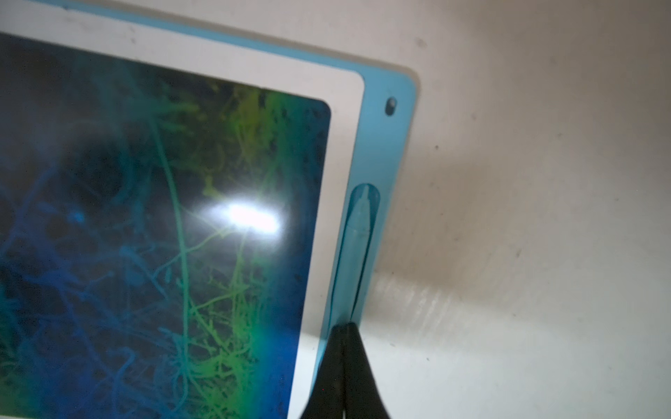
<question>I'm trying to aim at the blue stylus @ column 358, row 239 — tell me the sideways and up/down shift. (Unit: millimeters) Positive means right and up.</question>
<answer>7, 39</answer>
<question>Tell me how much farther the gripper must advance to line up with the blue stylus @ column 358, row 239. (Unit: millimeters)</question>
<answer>10</answer>
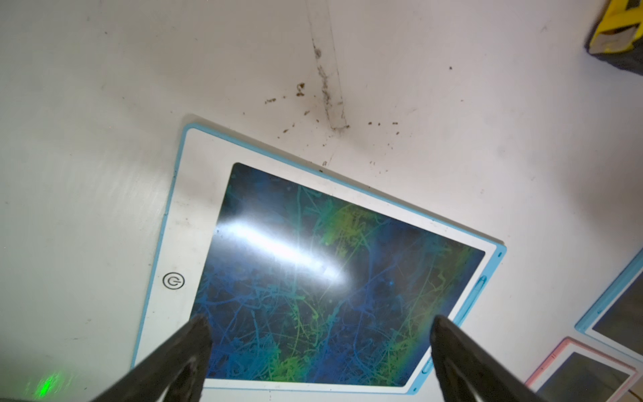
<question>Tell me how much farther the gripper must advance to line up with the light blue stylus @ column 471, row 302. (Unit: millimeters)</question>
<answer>98</answer>
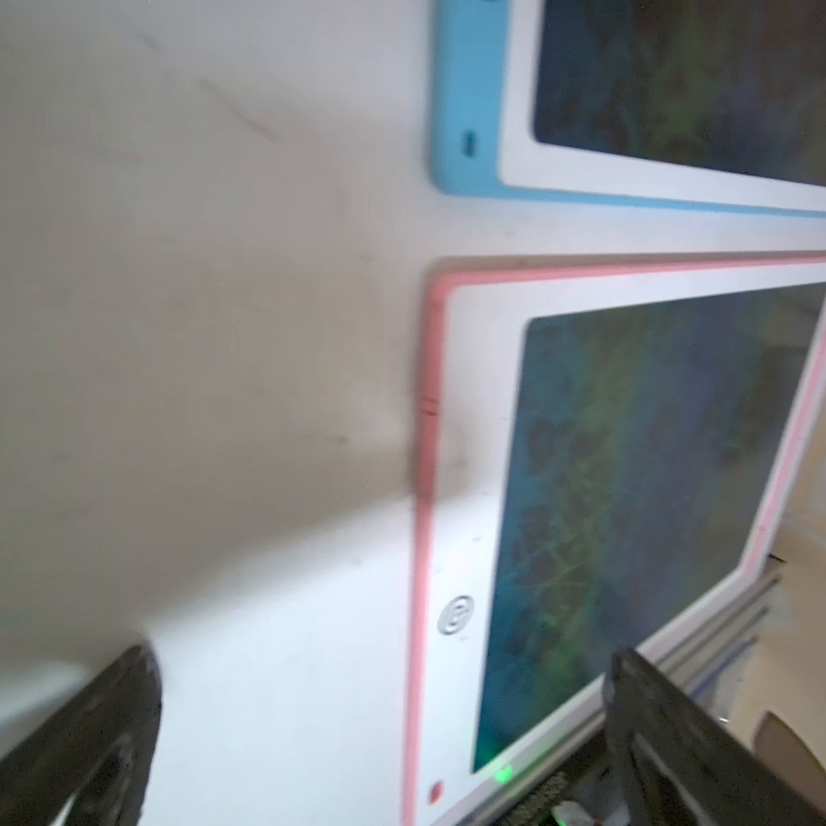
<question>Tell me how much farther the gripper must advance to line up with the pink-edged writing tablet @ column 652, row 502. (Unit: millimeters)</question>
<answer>92</answer>
